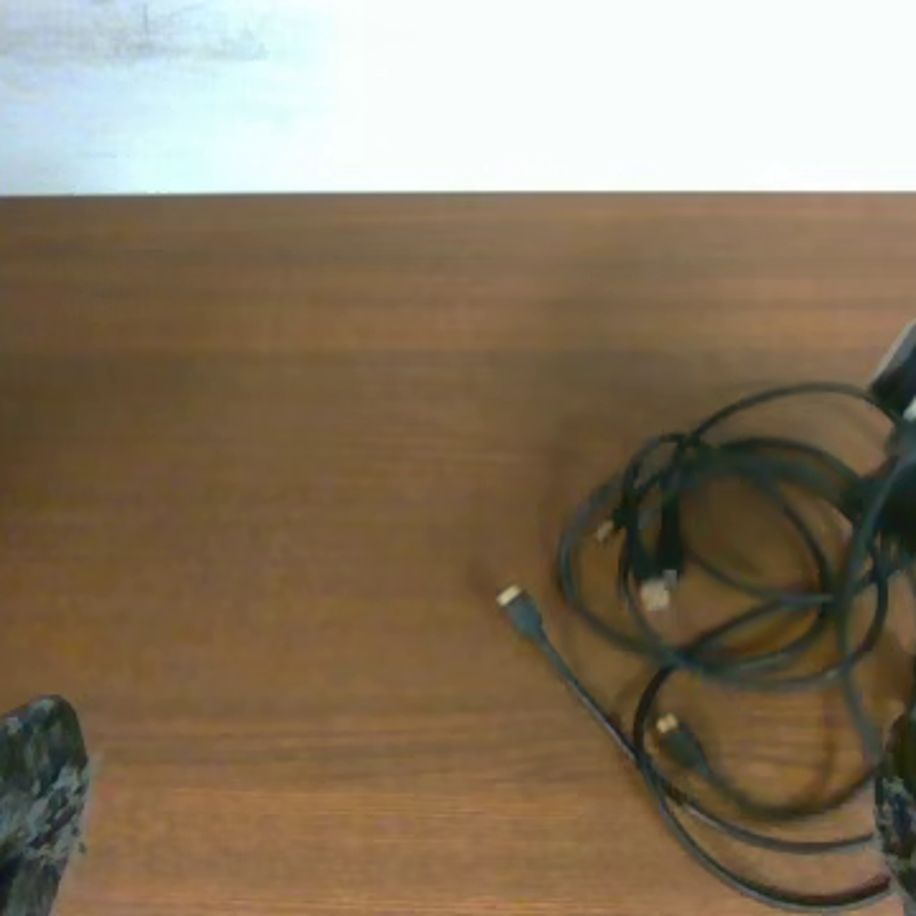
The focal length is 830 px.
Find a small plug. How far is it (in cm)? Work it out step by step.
Location: (680, 746)
Opposite edges: (656, 720), (706, 770)
Size in the image = √((706 − 656)² + (770 − 720)²) = 71 px
Physical size ≈ 3.5 cm
Distance = focal length × physical size ÷ size in the image = 830 × 3.5 ÷ 71 = 40.9 cm
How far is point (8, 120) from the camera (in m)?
0.58
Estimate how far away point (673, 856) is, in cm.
40.5
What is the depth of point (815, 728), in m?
0.43
